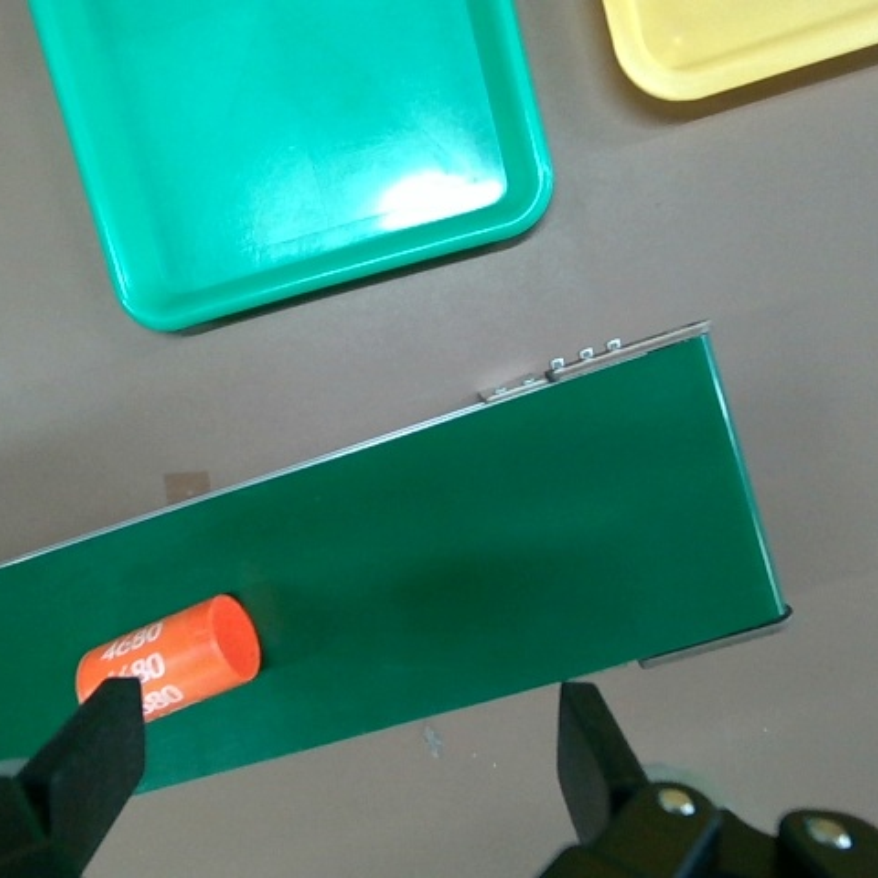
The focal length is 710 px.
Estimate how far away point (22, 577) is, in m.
0.386
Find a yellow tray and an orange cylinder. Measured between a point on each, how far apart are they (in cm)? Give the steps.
Yellow tray: at (767, 46), depth ≈ 36.4 cm
Orange cylinder: at (172, 661), depth ≈ 35.3 cm
Difference in the image plane ≈ 43.8 cm
Depth difference = 36.4 - 35.3 = 1.1 cm
Straight-line distance = sqrt(difference in the image plane^2 + depth difference^2) = sqrt(43.8^2 + 1.1^2) = 43.8 cm
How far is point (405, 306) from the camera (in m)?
0.415
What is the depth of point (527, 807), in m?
0.456
